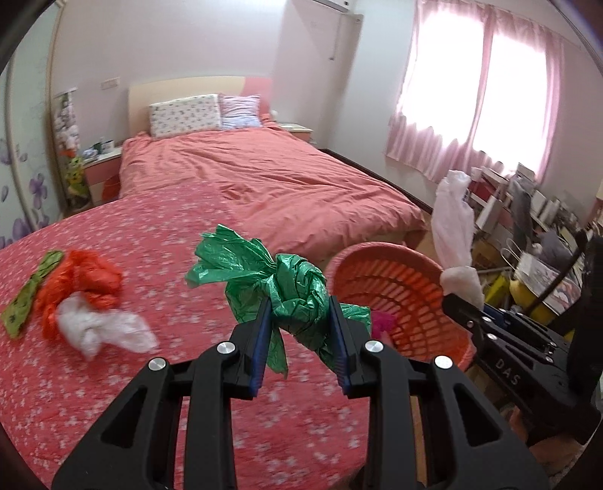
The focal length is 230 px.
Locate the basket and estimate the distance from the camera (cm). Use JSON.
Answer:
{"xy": [396, 279], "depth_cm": 44.7}

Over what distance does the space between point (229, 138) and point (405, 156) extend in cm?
184.1

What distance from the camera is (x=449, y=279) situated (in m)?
0.157

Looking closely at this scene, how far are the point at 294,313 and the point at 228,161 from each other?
138.0 cm

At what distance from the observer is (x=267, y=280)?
0.417 feet

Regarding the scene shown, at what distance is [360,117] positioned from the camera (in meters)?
2.580

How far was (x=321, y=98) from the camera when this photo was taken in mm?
2617

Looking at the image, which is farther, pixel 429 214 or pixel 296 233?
pixel 429 214

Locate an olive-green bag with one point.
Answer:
(28, 294)

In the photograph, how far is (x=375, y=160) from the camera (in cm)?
264.4

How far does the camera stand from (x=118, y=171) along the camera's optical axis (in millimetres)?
1443

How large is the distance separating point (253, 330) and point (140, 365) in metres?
0.193

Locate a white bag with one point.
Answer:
(98, 330)

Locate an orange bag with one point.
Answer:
(81, 281)

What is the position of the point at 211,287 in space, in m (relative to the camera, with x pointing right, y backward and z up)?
(-0.111, -0.274, -0.051)

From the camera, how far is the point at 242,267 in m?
0.141

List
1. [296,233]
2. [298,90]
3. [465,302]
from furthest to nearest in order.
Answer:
1. [298,90]
2. [296,233]
3. [465,302]

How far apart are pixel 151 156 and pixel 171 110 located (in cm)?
65.8

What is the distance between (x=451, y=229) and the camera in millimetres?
159

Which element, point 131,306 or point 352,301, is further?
point 352,301

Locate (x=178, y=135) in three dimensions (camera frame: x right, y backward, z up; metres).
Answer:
(-1.061, -1.654, 0.967)

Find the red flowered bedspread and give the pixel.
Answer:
[100,395]

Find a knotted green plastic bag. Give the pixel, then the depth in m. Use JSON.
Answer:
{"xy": [286, 287], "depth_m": 0.123}
